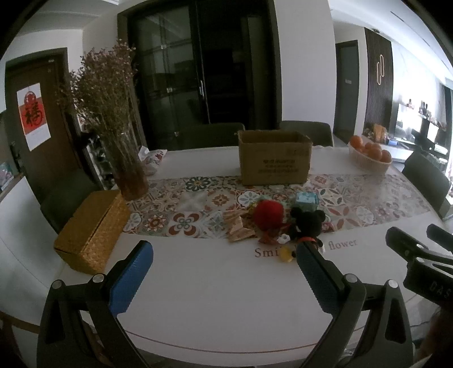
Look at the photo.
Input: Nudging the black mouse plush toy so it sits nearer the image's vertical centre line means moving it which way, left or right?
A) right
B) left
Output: B) left
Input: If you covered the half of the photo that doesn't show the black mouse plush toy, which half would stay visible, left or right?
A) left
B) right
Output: B) right
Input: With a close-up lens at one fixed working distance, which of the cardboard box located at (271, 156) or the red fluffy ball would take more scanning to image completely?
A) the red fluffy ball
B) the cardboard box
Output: B) the cardboard box
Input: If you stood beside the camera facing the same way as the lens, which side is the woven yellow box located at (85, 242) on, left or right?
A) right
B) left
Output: B) left
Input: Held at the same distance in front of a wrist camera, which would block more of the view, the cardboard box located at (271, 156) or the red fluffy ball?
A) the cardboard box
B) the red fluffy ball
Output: A) the cardboard box
